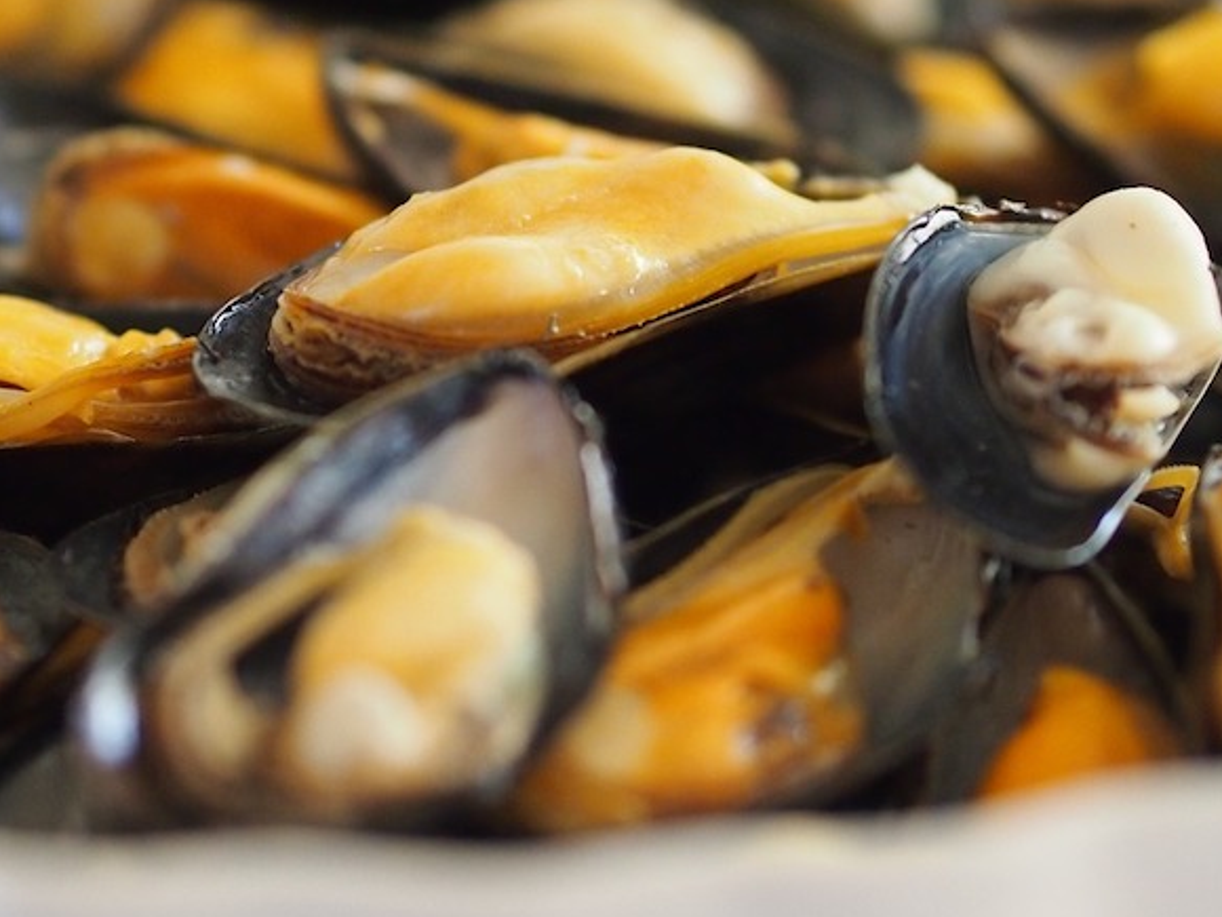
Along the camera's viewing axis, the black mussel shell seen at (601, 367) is 9in out.
